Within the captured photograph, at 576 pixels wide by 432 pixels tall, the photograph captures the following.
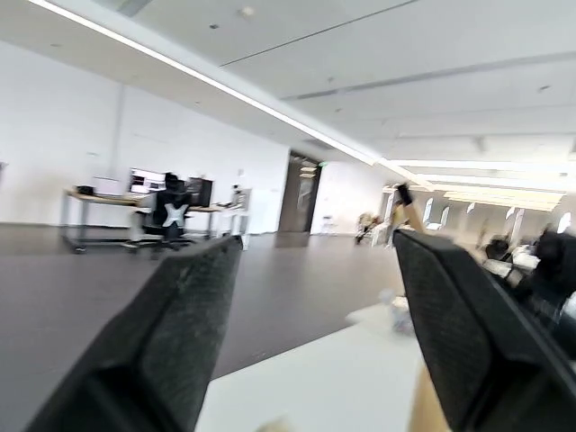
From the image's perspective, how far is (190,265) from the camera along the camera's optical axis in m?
0.065

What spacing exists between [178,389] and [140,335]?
1.7 centimetres

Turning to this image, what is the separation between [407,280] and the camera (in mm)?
86

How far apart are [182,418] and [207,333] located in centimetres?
1.8

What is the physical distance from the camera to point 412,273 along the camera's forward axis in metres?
0.081

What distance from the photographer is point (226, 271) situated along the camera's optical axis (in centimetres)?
8.4

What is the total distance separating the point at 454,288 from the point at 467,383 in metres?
0.021

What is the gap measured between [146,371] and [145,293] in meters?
0.016

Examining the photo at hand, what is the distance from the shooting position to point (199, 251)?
0.072 metres

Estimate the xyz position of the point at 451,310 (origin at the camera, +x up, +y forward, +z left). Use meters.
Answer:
(-0.019, 0.063, -0.035)

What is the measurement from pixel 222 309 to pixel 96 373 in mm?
38

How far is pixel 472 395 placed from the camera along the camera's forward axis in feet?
0.191

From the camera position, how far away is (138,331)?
49 millimetres

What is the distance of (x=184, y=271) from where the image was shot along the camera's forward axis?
6.3 centimetres

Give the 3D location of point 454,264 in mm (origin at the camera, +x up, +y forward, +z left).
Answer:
(-8, 65, -37)

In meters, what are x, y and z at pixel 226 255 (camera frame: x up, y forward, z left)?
(-0.008, 0.085, 0.023)

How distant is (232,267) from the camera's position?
90 millimetres

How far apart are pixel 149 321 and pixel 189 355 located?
1.5 cm
